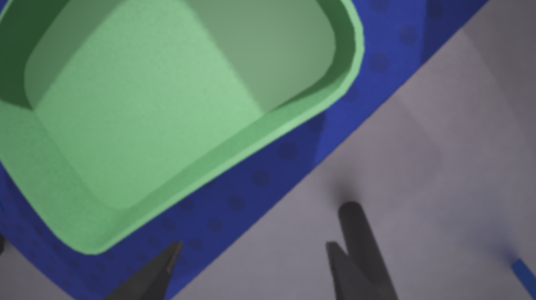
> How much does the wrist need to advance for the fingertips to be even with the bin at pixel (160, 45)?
5.0 centimeters
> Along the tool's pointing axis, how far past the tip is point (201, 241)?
5.9 centimeters
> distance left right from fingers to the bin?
Left 6.8 centimeters
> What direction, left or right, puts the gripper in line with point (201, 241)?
Left
